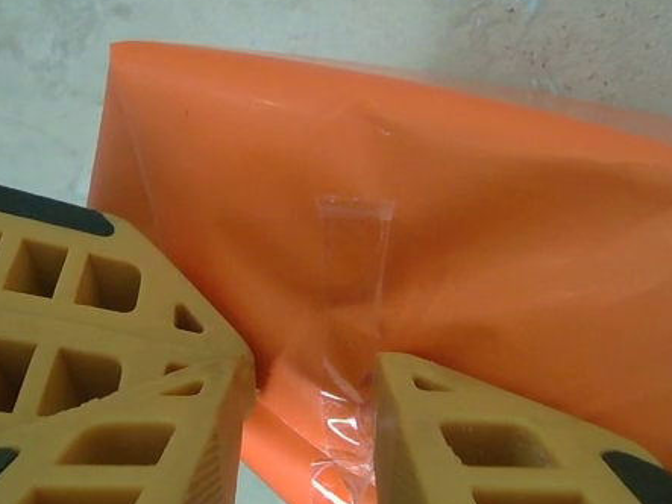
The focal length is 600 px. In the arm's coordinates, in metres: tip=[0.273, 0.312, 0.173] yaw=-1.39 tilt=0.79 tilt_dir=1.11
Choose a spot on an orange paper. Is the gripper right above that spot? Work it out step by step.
Orange paper: pixel (598, 269)
Where the gripper would land: (326, 391)
Error right in the image ≈ 0.041 m
Error up in the image ≈ 0.024 m
Image right, in the arm's axes = (cos(yaw), sin(yaw)) = (cos(-1.39), sin(-1.39)) = (0.180, -0.984)
Image up, in the arm's axes = (-sin(yaw), cos(yaw)) = (0.984, 0.180)
Move = error right · image right + error up · image up = 0.041 · (0.180, -0.984) + 0.024 · (0.984, 0.180) = (0.031, -0.036) m
Target = tip + move = (0.273, 0.312) + (0.031, -0.036) = (0.304, 0.276) m
Length of the move = √(0.031² + (-0.036)²) = 0.048 m
Lined up (within 0.02 m)? 0.048 ≥ 0.02, so no
